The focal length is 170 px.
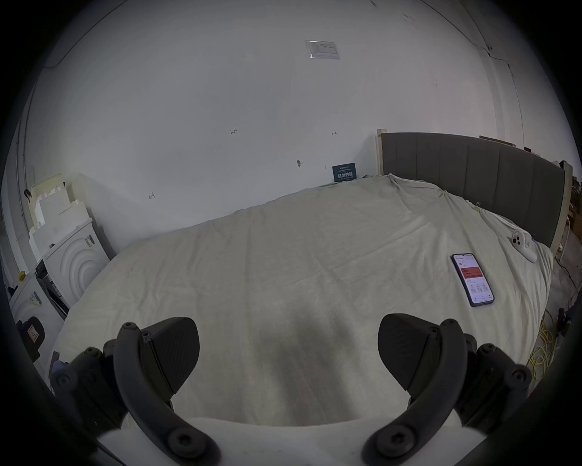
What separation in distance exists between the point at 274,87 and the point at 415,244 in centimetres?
106.0

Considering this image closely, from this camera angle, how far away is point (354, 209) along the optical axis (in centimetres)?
64.8

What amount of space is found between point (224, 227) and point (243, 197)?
0.312m

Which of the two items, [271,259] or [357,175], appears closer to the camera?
[271,259]

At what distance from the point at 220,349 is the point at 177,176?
1002mm

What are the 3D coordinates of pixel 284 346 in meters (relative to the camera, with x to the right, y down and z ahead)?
(-0.012, 0.193, 0.254)

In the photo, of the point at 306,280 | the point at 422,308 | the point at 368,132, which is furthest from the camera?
the point at 368,132

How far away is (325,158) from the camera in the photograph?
1034 mm

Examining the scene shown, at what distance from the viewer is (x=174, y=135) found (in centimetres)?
75.6

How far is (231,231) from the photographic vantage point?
27.94 inches

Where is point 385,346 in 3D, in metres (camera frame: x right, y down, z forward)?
(0.052, 0.063, 0.074)

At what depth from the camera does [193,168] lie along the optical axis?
875 millimetres

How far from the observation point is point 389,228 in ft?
1.582

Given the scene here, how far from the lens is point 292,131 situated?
0.920 metres

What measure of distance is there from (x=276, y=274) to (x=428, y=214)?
1.838 ft

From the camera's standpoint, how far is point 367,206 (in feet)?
2.119

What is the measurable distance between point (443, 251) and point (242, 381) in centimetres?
53.7

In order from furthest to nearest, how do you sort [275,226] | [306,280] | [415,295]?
[275,226] → [306,280] → [415,295]

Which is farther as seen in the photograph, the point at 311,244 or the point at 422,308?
the point at 311,244

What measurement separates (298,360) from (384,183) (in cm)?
93.7

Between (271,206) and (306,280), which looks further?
(271,206)

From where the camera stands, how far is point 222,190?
0.974 m

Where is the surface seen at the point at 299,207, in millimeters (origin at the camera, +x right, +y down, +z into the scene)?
(37, -121, 787)
